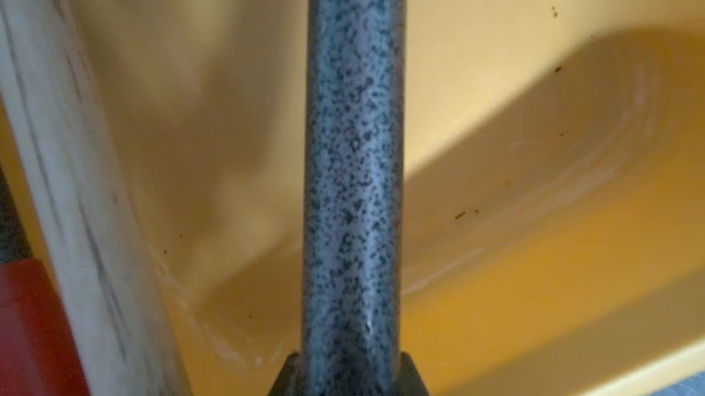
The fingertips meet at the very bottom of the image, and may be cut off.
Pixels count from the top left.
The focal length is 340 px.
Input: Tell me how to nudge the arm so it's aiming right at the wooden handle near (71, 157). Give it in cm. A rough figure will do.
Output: left 7 centimeters, then up 6 centimeters
